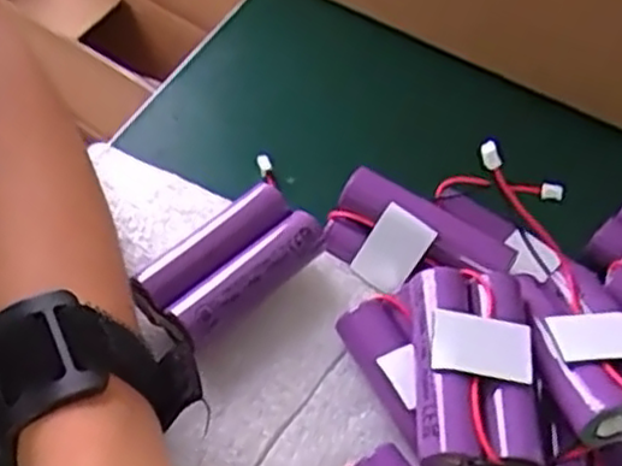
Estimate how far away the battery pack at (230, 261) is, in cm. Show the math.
Edge pixels: (155, 306), (277, 185)
Physical size ≈ 6.2 cm
Size in the image = sqrt((277 - 155)^2 + (306 - 185)^2) = 172 px
Focal length ≈ 800 px
Distance from the camera = focal length * physical size / size in the image = 800 * 6.2 / 172 = 28.8 cm
